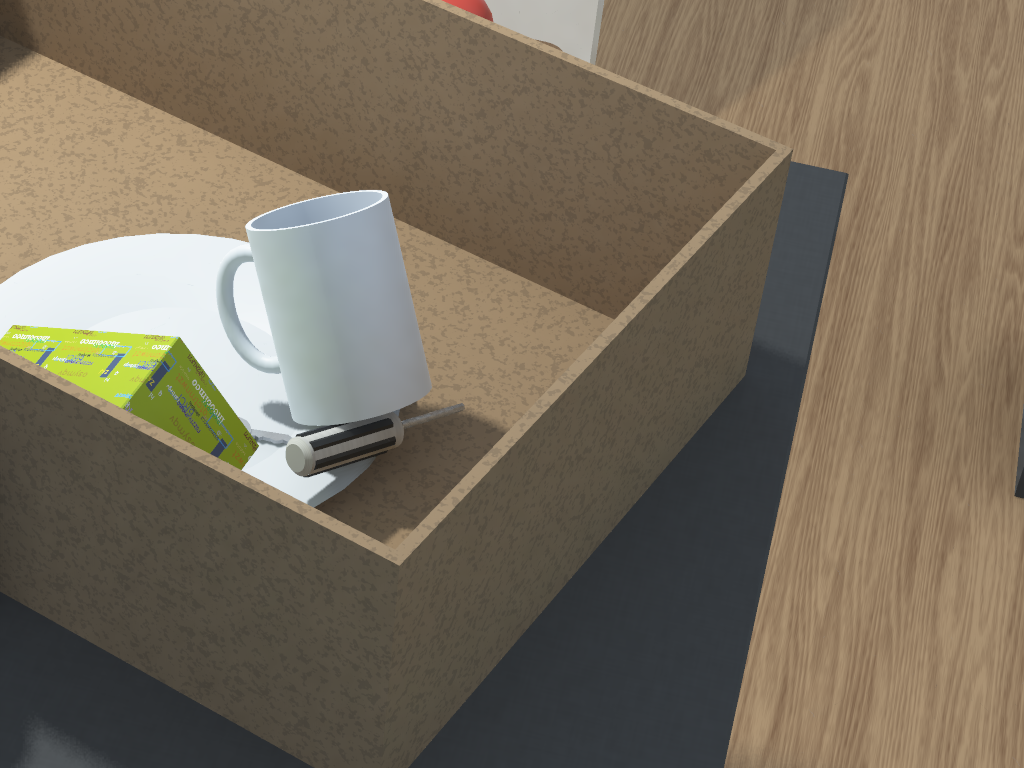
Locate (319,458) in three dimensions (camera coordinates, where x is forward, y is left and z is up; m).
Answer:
(1.307, 0.104, -0.040)

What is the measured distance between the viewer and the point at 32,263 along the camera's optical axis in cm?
147.8

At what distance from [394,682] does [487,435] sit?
28.1 cm

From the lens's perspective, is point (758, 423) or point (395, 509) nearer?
point (395, 509)

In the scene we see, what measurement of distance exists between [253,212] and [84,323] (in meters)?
0.15

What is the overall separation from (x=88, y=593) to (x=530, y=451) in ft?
0.80

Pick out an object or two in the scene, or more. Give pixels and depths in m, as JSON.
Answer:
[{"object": "screwdriver", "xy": [352, 441], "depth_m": 1.325}]

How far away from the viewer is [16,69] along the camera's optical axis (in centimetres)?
162.6

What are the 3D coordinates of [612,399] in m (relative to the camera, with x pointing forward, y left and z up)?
(1.259, -0.052, -0.008)

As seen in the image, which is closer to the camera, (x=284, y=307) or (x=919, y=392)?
(x=284, y=307)

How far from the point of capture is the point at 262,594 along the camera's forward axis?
1156 millimetres

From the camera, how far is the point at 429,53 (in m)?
1.45

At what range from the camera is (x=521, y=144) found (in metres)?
1.45

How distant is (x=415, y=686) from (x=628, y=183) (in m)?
0.38

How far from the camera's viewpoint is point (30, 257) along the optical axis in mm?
1482

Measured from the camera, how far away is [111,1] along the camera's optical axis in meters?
1.58

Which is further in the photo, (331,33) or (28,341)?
(331,33)

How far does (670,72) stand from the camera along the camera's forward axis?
331.8 cm
